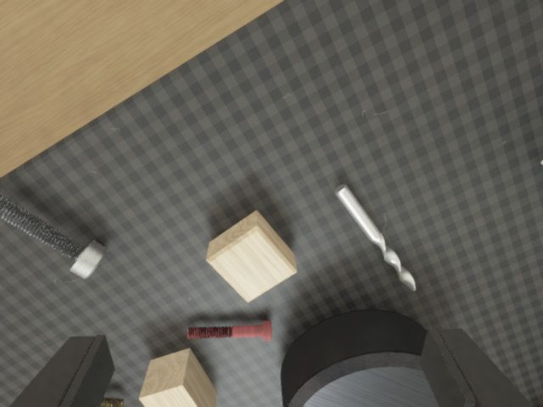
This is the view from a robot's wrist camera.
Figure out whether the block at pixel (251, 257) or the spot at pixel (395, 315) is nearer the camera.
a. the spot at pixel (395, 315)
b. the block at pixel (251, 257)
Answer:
b
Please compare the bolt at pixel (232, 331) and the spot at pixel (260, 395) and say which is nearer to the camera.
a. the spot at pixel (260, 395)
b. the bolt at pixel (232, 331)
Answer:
b
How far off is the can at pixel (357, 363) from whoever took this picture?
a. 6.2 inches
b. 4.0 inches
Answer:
a
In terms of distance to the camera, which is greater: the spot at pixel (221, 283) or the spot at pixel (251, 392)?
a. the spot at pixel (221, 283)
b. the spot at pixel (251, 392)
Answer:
b
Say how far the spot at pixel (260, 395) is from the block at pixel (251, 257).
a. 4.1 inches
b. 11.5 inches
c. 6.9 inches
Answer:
a
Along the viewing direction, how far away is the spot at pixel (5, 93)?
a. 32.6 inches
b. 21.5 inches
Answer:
a
